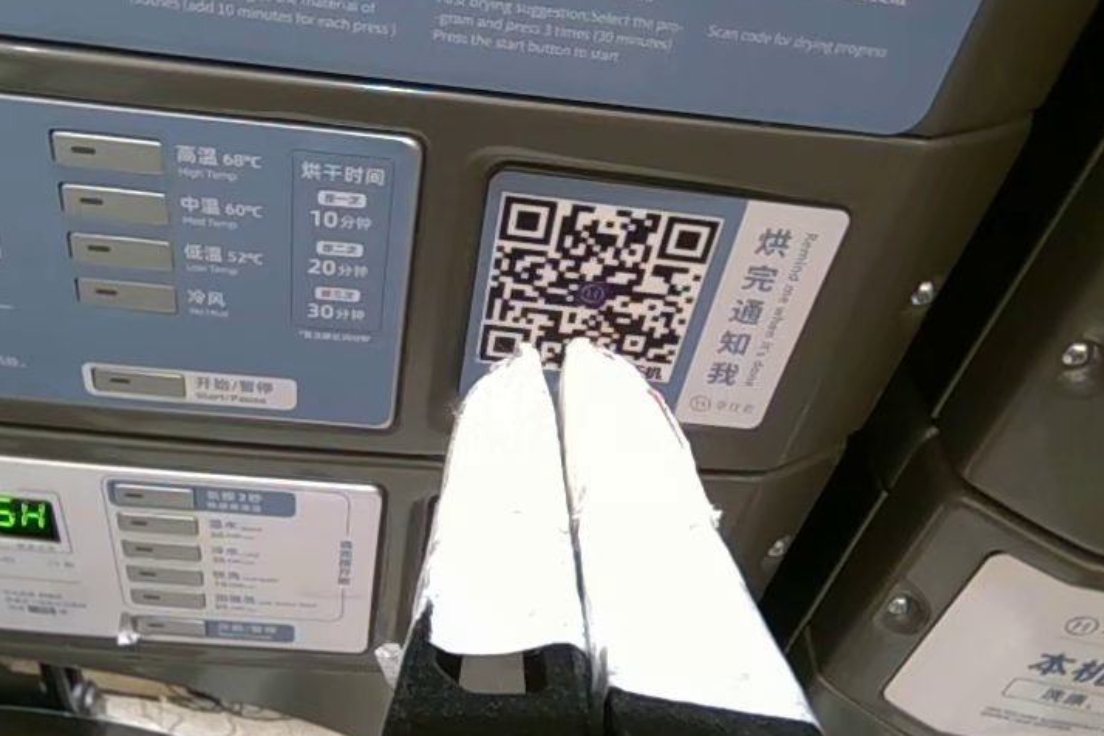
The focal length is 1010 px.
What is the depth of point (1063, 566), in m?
0.353
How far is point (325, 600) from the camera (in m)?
0.394
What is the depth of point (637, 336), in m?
0.307
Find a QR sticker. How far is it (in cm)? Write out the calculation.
Pixel: (600, 266)
Opposite edges: (490, 275), (696, 300)
Span in pixels = √((696 − 490)² + (300 − 275)²) = 208 px
True span ≈ 6.1 cm
Depth = focal length × true span / span in pixels = 1010 × 6.1 / 208 = 29.6 cm
